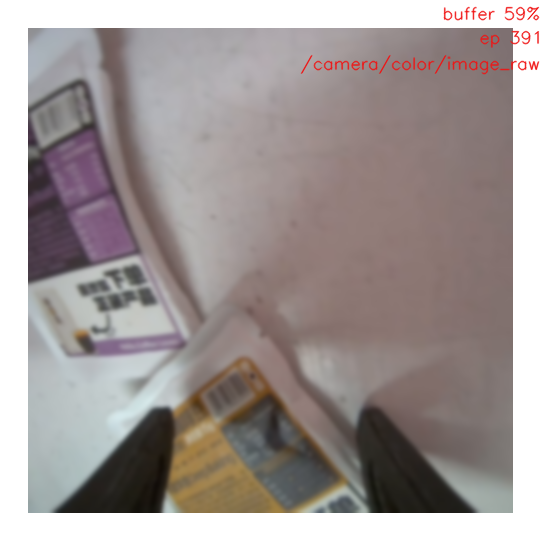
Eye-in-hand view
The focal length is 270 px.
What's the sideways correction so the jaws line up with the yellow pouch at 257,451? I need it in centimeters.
0.7 to the left
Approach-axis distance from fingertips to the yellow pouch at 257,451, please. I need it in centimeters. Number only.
0.5
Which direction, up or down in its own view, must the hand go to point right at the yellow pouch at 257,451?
down
